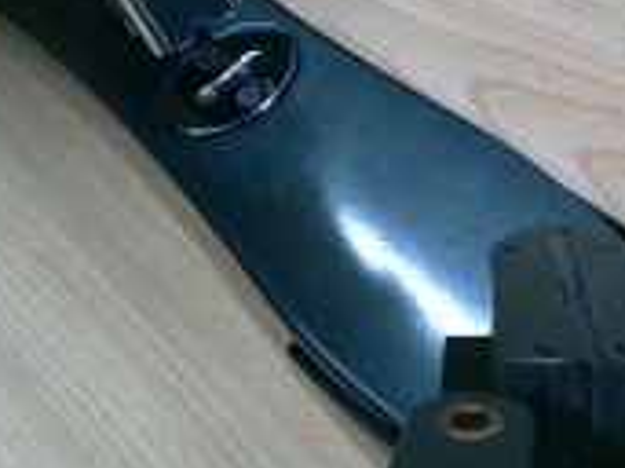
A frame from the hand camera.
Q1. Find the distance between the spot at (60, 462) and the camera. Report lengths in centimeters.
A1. 14.3 cm

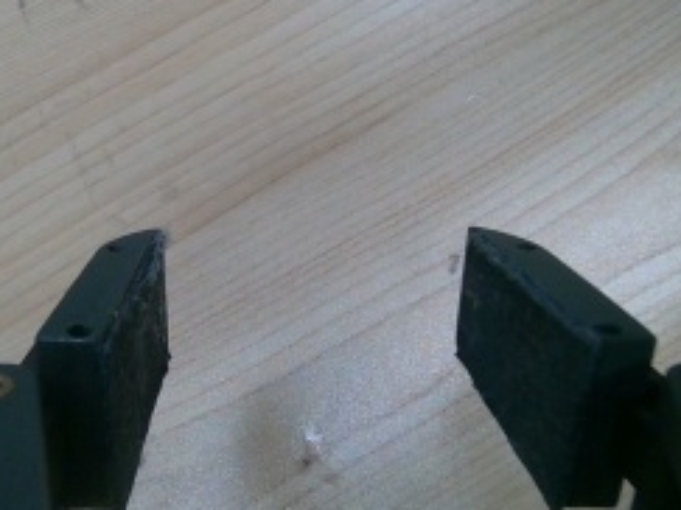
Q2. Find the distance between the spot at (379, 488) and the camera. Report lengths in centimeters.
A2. 12.9 cm

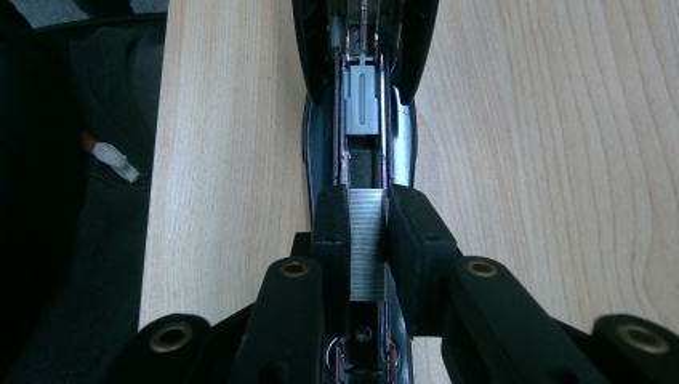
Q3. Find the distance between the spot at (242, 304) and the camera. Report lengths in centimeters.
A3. 15.7 cm

